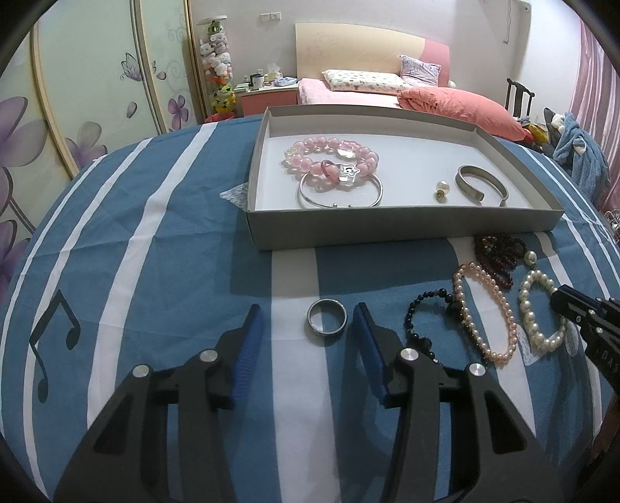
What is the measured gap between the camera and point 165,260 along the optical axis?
5.92 inches

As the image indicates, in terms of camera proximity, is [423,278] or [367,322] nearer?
[367,322]

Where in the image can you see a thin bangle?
(341, 199)

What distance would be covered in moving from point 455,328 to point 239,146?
0.916 ft

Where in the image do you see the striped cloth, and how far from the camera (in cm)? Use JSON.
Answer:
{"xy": [174, 247], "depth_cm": 15.8}

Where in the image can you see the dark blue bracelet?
(426, 313)

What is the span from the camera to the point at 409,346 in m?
0.11

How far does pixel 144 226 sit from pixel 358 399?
0.21 m

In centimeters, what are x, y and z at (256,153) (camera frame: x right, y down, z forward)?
(-4.3, -8.0, 17.7)

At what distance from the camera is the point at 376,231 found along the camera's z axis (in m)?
0.15

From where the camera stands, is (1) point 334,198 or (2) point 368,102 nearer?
(1) point 334,198

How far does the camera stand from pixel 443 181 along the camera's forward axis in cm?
18.9

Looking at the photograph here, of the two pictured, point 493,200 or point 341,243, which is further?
point 493,200

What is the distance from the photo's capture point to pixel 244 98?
1523mm

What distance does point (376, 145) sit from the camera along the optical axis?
0.25 metres

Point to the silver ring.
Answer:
(326, 321)

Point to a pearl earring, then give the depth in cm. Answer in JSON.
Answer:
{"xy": [441, 190], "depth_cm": 19.0}

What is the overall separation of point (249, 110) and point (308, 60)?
0.68m

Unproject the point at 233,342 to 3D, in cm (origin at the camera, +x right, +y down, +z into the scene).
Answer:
(-2.8, 3.4, 8.1)

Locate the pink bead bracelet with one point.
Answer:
(329, 154)

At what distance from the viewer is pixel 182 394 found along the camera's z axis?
5.1cm

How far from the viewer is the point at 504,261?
143 mm

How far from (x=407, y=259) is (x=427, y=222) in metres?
0.03
